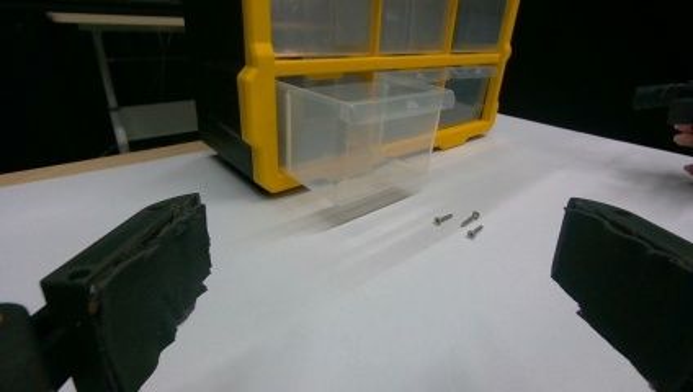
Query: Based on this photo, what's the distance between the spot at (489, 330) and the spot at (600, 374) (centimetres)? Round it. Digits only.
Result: 6
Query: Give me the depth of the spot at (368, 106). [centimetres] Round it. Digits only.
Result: 24
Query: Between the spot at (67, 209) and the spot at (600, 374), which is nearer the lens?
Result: spot at (600, 374)
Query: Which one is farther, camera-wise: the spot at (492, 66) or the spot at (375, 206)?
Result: spot at (492, 66)
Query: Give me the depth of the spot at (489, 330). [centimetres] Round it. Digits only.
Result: 20
